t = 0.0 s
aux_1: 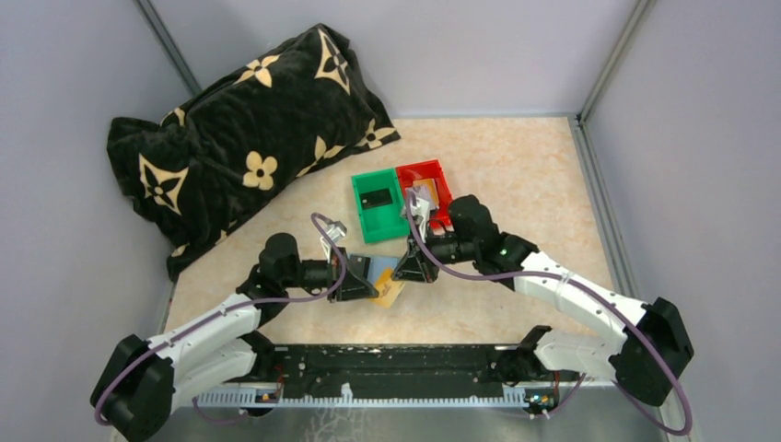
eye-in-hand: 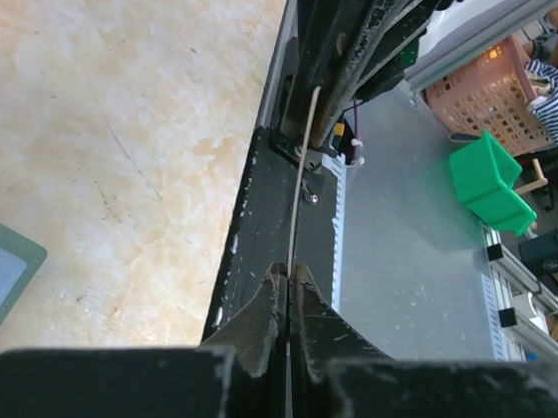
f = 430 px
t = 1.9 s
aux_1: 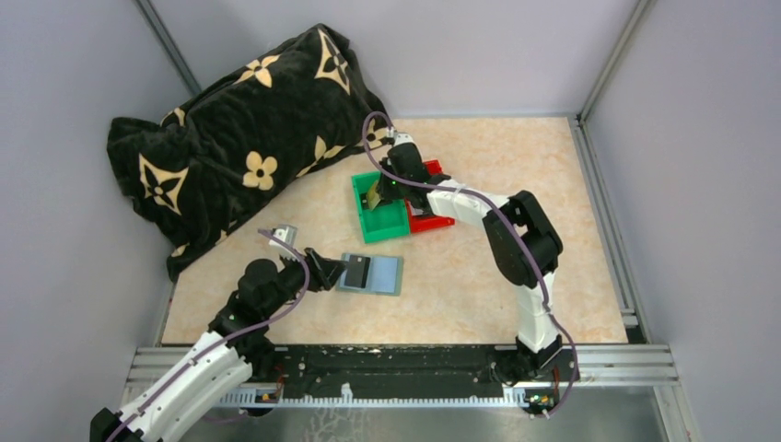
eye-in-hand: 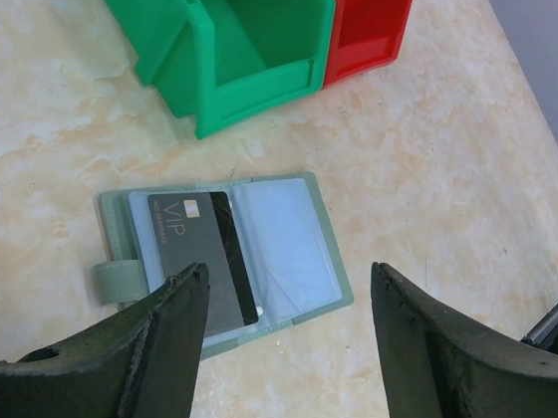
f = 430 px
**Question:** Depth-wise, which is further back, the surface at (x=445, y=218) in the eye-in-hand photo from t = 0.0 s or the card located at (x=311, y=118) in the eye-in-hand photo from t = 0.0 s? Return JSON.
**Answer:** {"result": "surface at (x=445, y=218) in the eye-in-hand photo from t = 0.0 s"}

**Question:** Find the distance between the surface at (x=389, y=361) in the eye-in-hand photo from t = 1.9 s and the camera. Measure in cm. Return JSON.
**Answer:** {"result_cm": 12.0}

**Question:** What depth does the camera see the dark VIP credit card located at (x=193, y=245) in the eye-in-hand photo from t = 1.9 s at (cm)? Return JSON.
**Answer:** {"result_cm": 25.1}

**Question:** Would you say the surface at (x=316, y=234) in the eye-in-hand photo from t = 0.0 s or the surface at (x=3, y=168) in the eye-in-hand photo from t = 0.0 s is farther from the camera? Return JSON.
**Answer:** {"result": "surface at (x=316, y=234) in the eye-in-hand photo from t = 0.0 s"}

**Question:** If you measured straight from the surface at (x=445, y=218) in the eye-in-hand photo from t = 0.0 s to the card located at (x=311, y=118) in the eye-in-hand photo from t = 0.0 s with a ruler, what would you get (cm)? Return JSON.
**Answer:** {"result_cm": 61.2}

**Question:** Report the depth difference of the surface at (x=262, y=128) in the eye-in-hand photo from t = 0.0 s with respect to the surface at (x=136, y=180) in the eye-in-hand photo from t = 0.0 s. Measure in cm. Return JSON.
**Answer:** {"result_cm": 12.8}

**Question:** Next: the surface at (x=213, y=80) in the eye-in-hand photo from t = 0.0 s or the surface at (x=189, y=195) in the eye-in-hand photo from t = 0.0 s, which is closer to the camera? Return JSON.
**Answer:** {"result": "surface at (x=189, y=195) in the eye-in-hand photo from t = 0.0 s"}

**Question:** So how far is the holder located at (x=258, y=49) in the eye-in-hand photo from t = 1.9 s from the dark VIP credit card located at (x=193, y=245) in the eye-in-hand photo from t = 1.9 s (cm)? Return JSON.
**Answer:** {"result_cm": 17.8}

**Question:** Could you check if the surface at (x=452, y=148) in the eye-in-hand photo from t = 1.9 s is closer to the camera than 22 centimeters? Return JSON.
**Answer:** {"result": false}

